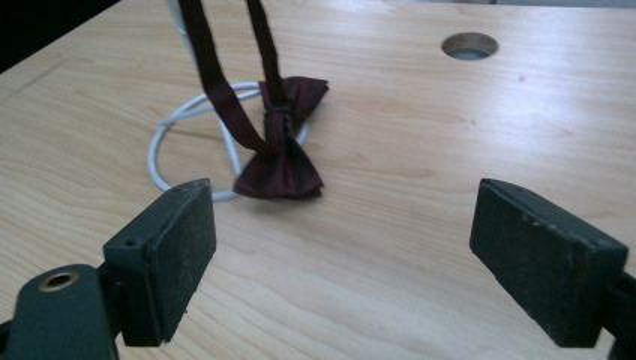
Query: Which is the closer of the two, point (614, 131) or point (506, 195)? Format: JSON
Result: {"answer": "point (506, 195)"}
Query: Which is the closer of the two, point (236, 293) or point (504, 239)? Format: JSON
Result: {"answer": "point (504, 239)"}
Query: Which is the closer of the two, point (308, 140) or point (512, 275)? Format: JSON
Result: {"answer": "point (512, 275)"}
